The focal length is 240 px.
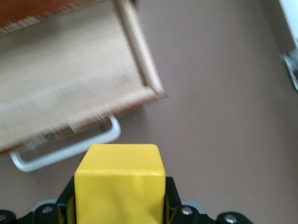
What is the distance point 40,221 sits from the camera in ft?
0.35

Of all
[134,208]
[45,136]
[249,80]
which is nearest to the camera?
[134,208]

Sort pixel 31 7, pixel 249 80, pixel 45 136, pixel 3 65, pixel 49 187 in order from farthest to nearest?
pixel 249 80 → pixel 49 187 → pixel 3 65 → pixel 45 136 → pixel 31 7

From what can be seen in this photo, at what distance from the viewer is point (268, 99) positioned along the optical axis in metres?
0.56

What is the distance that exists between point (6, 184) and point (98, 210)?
0.46m

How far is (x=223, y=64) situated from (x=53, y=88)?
37.0 centimetres

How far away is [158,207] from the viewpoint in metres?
0.13

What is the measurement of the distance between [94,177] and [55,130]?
235mm

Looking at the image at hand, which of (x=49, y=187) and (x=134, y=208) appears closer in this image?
(x=134, y=208)

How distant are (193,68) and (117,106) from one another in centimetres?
25.5

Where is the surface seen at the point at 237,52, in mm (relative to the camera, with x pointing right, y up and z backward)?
(203, 136, -549)

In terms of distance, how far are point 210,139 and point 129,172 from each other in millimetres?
436

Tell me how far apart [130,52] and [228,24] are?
0.916ft

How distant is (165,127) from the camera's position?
53.0 cm

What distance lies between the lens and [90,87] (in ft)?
1.28

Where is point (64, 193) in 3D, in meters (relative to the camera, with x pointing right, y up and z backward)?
(-0.047, -0.045, -0.133)

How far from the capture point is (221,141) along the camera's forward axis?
0.55 metres

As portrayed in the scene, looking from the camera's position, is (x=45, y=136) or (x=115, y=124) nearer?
(x=45, y=136)

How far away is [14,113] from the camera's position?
377 millimetres

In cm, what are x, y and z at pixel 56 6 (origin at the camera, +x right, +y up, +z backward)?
(-12.1, 13.8, -30.2)

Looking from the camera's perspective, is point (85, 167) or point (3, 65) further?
point (3, 65)

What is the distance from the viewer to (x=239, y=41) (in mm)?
549

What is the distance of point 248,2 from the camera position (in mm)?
551
